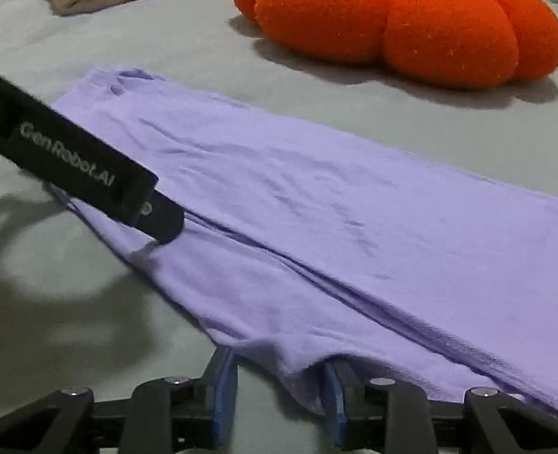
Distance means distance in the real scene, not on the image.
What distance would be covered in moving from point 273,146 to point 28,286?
0.157m

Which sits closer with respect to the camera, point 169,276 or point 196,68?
point 169,276

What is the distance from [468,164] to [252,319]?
193 mm

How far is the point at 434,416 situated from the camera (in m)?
0.086

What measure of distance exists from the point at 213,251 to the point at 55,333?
0.080 meters

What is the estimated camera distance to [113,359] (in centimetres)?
17.0

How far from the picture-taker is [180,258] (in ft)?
0.685

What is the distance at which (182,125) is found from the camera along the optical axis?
0.958ft

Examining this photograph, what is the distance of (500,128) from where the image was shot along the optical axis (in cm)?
34.2

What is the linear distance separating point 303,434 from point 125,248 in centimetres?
11.9

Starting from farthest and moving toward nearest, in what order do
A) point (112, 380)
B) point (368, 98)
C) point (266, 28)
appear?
point (266, 28), point (368, 98), point (112, 380)

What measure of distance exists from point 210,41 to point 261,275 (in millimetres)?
347

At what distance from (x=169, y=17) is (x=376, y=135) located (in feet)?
1.213

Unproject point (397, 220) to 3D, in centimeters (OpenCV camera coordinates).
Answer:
(5.9, -0.4, 23.2)

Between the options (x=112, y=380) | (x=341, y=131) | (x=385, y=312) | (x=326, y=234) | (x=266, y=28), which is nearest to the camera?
(x=112, y=380)

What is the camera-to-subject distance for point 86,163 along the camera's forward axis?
0.131 meters

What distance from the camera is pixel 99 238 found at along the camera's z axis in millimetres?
223

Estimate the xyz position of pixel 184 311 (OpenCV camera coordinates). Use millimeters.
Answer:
(-39, 35, 191)

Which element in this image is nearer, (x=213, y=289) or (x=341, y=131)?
(x=213, y=289)

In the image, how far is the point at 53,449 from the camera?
2.43 inches

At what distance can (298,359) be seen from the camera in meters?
0.148

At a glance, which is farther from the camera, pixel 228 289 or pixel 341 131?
pixel 341 131

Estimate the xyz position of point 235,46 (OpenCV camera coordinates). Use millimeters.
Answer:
(-43, -182, 449)
